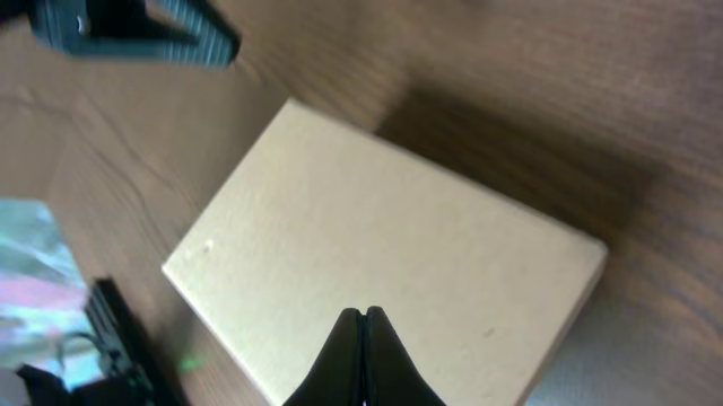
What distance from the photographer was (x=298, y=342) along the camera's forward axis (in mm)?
194

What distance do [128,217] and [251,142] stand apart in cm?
29.1

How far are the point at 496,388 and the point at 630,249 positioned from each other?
0.128 m

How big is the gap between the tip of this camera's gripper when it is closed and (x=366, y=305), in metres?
0.096

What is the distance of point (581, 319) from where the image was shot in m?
0.224

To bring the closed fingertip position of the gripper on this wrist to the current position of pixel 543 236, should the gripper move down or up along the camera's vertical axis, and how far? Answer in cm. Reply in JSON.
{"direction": "up", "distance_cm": 2.0}

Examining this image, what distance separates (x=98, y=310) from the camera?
53.6 centimetres

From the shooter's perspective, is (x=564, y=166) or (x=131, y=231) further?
(x=131, y=231)

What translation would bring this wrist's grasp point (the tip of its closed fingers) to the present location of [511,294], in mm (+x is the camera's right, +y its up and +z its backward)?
(65, -5, -59)

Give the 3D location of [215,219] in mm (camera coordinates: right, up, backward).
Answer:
(-93, -12, -239)

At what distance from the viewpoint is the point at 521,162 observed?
0.250 m

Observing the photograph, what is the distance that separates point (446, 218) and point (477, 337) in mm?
55

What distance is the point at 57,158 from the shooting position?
74.7cm

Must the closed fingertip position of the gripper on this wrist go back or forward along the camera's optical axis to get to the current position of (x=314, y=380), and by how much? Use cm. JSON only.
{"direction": "back", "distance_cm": 3.3}

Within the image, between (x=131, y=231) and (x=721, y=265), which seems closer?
(x=721, y=265)

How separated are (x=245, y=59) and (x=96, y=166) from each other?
1.327ft

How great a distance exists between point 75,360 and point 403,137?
0.585 m

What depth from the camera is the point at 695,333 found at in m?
0.195

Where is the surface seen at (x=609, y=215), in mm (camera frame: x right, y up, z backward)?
(152, -9, -220)

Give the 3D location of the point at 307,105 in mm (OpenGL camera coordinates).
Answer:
(-50, 96, -365)

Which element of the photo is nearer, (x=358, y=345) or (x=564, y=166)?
(x=358, y=345)

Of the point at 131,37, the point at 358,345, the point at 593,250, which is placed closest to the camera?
the point at 358,345

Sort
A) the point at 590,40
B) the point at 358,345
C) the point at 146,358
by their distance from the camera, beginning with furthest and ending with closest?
the point at 146,358
the point at 590,40
the point at 358,345

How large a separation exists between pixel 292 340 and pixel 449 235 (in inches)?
3.94

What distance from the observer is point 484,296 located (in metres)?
0.160

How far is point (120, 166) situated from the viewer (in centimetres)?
58.4

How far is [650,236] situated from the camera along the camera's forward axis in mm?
209
